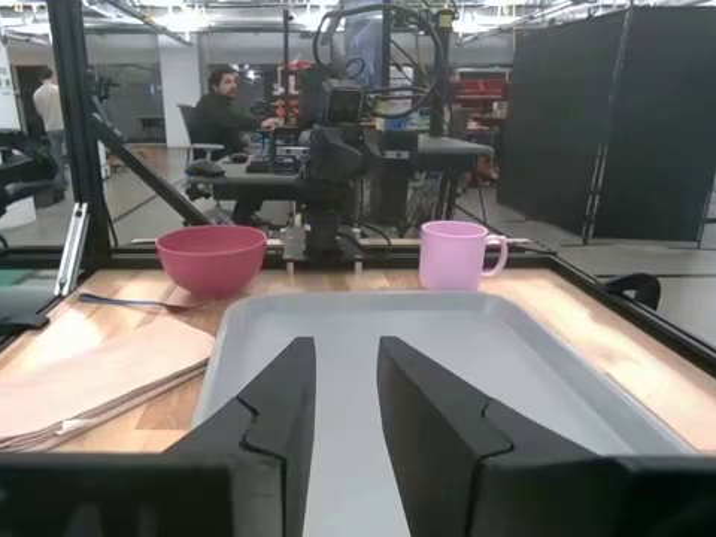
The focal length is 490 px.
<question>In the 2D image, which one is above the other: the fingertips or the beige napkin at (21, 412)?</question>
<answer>the fingertips</answer>
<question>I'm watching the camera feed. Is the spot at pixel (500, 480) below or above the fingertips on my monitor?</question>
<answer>below</answer>
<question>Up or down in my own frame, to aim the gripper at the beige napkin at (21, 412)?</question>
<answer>down</answer>
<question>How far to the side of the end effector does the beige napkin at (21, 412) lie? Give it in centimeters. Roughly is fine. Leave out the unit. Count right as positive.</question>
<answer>-25</answer>
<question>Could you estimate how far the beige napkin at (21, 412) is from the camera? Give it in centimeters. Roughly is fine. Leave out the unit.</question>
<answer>41</answer>
